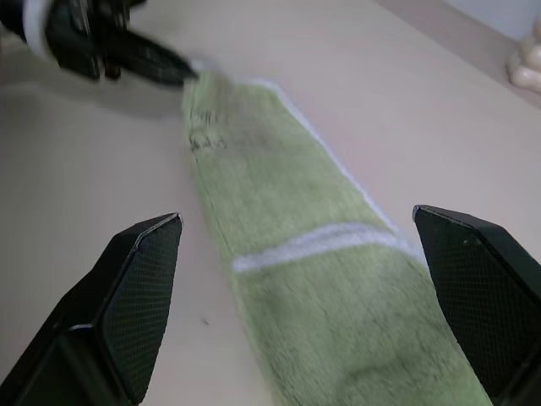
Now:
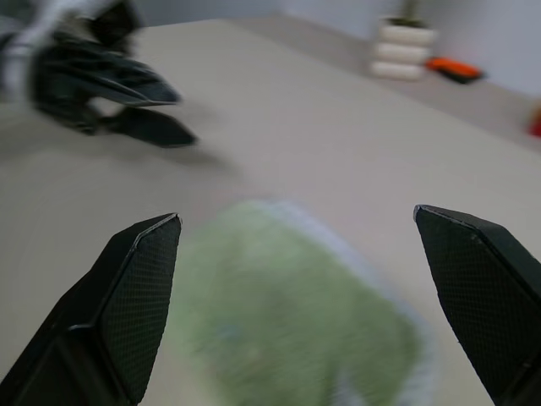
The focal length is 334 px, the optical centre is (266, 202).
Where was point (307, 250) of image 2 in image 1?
[400, 273]
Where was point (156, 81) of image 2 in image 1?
moved
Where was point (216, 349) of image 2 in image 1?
[286, 357]
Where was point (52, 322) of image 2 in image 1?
on the gripper
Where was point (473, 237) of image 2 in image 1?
on the gripper
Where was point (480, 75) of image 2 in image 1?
out of view
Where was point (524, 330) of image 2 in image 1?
on the gripper
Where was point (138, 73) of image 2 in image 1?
moved
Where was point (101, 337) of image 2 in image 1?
on the gripper
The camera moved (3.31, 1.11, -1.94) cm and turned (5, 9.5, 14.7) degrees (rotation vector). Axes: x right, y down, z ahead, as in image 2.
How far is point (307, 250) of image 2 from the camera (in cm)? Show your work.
In image 1: (400, 273)
Lens distortion: small
Corrected for the turn = (400, 273) rotated by (-5, -9.5, -14.7) degrees = (358, 271)
Disparity in x = 358 − 307 = 51 px
Pixels from centre = 358 − 266 = 92 px
Depth = (focal length × move right − pixels from centre × move ahead) ÷ disparity = (334 × 3.31 − 92 × (-1.94)) ÷ 51 = (1105.54 − (-178.48)) ÷ 51 = 1284.02 ÷ 51 = 25.2 cm
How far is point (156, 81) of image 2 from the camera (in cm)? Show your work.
In image 1: it moved, so can't triangulate
Depth ≈ 21.3 cm
